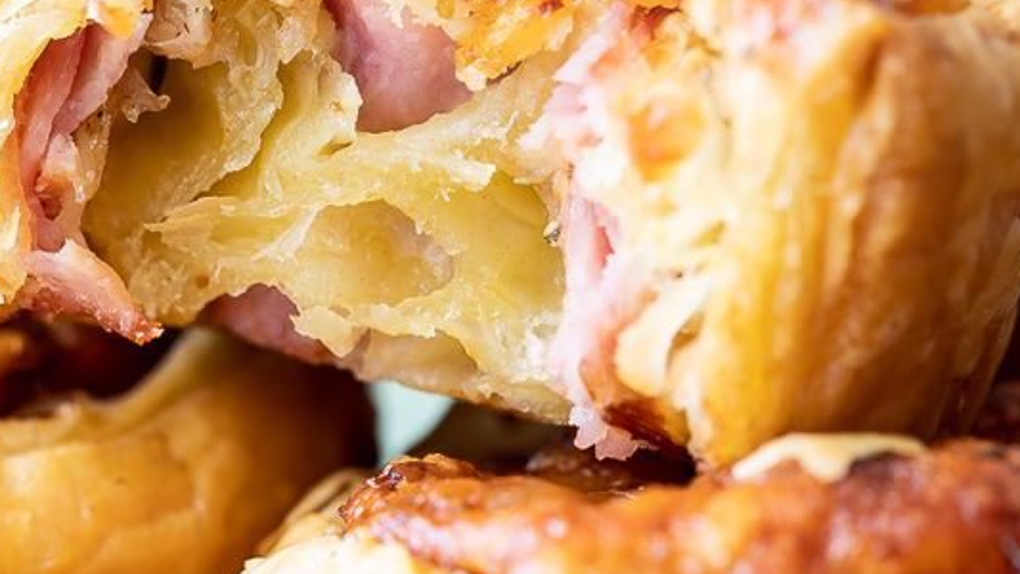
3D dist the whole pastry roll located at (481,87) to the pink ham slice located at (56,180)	26 mm
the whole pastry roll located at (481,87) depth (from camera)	187 mm
